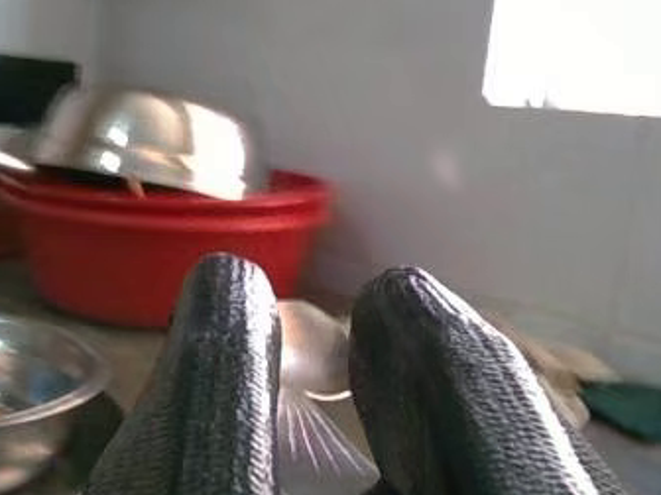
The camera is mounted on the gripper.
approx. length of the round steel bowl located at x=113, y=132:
17 cm
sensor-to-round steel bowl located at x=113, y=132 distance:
61 cm
